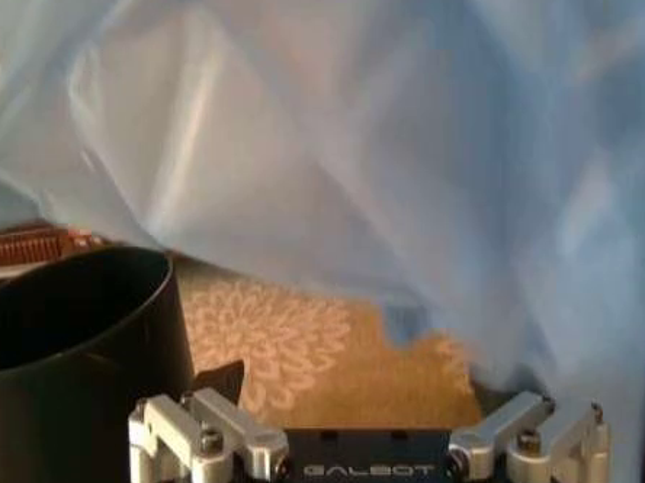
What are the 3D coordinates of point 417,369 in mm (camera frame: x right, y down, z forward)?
(148, 149, 740)

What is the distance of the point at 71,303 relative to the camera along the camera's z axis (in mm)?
566

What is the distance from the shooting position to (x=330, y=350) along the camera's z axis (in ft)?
2.715

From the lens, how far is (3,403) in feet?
1.240

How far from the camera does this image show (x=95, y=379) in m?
0.393

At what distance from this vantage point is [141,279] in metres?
0.572

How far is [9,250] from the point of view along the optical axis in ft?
3.540

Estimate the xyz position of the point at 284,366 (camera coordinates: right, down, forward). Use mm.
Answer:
(-66, 160, 819)

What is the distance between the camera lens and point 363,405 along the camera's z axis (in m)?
0.702

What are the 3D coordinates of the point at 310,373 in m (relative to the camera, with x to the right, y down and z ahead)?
(-0.020, 0.164, 0.790)

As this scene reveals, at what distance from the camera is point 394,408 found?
684 millimetres

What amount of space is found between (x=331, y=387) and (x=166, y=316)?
364 mm

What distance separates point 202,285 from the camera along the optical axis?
112.7 cm
